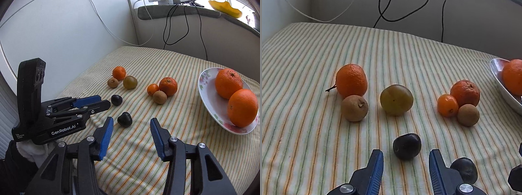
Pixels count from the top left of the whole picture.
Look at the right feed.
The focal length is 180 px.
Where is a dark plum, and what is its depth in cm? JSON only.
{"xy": [406, 146], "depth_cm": 14.2}
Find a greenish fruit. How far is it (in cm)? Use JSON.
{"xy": [396, 100], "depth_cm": 17.8}
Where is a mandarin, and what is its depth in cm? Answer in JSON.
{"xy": [351, 80], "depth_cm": 17.2}
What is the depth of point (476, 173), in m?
0.136
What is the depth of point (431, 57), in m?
0.307
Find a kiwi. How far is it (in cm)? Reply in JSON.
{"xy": [468, 114], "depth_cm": 19.2}
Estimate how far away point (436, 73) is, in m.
0.270
